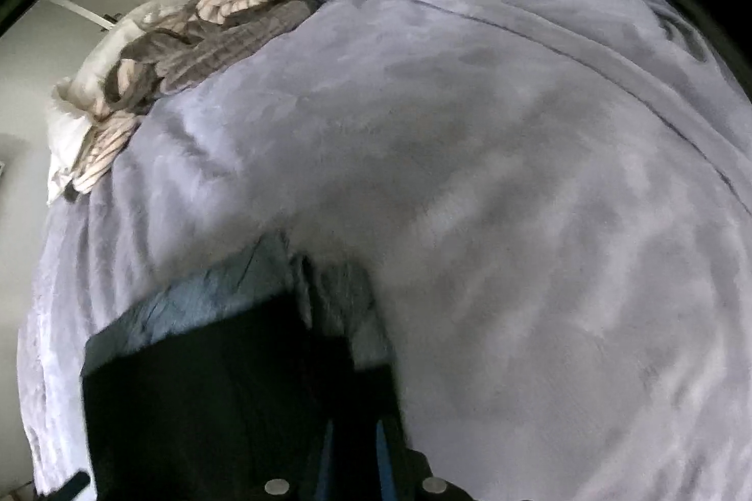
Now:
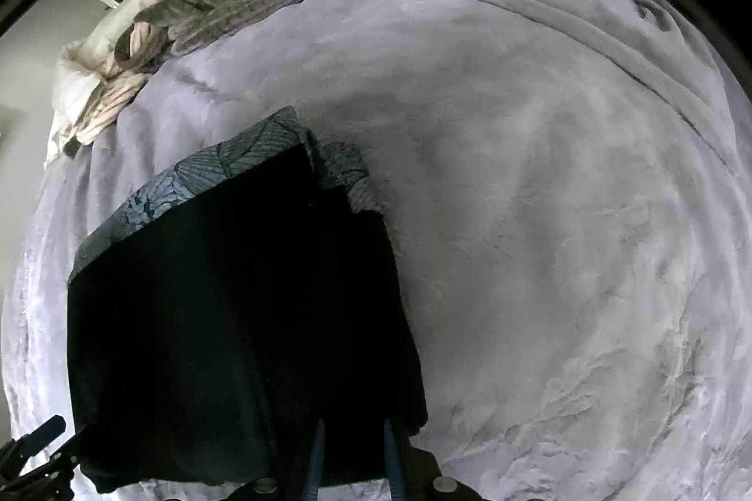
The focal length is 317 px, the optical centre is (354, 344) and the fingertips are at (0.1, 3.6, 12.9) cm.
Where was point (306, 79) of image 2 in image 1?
[298, 155]
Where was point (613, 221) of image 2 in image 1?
[638, 350]
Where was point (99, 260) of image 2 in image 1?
[104, 367]
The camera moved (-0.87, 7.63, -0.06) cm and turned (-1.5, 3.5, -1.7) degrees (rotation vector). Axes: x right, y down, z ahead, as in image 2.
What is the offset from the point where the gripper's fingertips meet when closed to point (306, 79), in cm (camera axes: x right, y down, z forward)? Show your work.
Same point in image 1: (298, 155)
Lens distortion: too large to triangulate
Depth by eye ≈ 19.0 cm
Right of the camera ≈ -3.9 cm
Down from the camera ≈ -21.9 cm
Offset = (right, down, depth) - fingertips = (-3.9, -21.9, 19.0) - (0.1, 3.6, 12.9) = (-4.0, -25.5, 6.1) cm
Would closing now pinch that exact spot? no
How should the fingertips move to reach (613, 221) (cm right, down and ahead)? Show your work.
Same point in image 1: (638, 350)
Lens distortion: too large to triangulate
Depth by eye ≈ 12.4 cm
Right of the camera ≈ 14.8 cm
Down from the camera ≈ -7.0 cm
Offset = (right, down, depth) - fingertips = (14.8, -7.0, 12.4) - (0.1, 3.6, 12.9) = (14.7, -10.6, -0.5) cm
Would closing now pinch that exact spot? no
